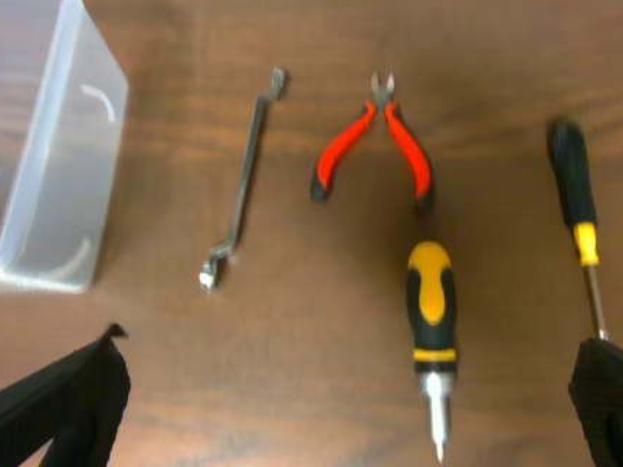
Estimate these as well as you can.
sideways and vertical correction to aim the gripper at the container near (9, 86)? (in cm) Spell it out.
Answer:
left by twenty-six centimetres; up by one centimetre
Teleop check — nudging the hand 8 centimetres forward, would it still be short of the wrench? Write 1 for yes and 0 for no.
Answer:
1
How much do the fingers need to go left or right to get in line with the yellow-and-black screwdriver near (430, 285)? (in cm) Spell it out.
Answer:
right by five centimetres
how far in front of the tool tip is the yellow-and-black screwdriver near (430, 285), along the approach
(in cm) Spell it out.
Answer:
fifteen centimetres
